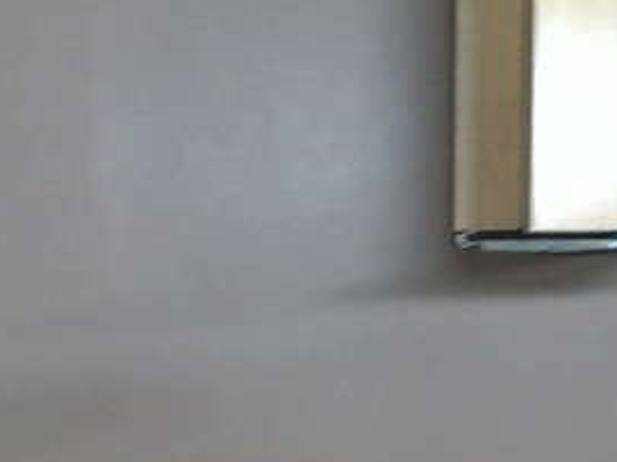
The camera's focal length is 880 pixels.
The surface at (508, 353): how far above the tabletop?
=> Relative to the tabletop, the height of the surface at (508, 353) is 0.000 meters.
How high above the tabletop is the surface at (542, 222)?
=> Measured up from the tabletop, the surface at (542, 222) is at 0.158 meters.
